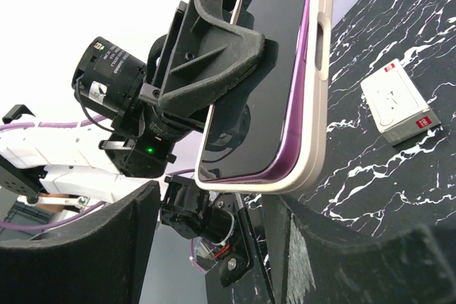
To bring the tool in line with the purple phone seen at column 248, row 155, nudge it right.
